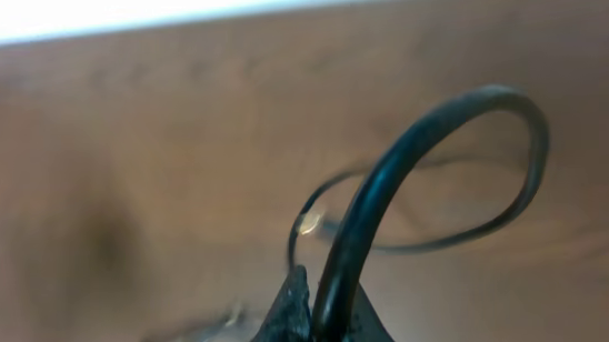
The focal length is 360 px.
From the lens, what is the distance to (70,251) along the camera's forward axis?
522mm

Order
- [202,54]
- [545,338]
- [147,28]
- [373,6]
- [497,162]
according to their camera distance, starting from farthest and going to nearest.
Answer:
[147,28]
[202,54]
[373,6]
[497,162]
[545,338]

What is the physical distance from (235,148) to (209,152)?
0.039 metres

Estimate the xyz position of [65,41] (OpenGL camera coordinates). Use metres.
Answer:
(-0.446, 0.241, -0.672)

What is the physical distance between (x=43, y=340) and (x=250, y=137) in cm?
39.1

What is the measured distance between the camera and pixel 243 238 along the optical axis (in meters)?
0.453

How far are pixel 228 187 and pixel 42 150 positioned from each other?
0.359 m

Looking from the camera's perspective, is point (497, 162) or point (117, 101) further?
point (117, 101)

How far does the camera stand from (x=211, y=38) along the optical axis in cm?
57.1

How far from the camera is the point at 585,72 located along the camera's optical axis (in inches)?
15.63

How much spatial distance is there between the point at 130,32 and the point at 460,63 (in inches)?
21.33

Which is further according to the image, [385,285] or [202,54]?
[202,54]

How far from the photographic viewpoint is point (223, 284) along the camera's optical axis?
44.2cm

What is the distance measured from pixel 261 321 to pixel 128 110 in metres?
0.388

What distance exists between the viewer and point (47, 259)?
53.0cm

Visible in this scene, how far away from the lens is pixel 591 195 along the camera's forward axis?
14.16 inches

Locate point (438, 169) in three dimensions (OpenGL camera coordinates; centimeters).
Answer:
(15.4, 0.2, -41.1)

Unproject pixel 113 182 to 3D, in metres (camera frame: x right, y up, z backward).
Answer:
(-0.283, -0.017, -0.538)

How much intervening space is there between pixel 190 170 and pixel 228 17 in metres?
0.247

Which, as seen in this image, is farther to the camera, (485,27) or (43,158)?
(43,158)

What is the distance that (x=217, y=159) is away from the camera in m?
0.500

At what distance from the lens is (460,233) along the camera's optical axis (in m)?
0.384

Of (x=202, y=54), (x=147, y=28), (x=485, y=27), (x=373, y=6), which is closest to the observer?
(x=485, y=27)
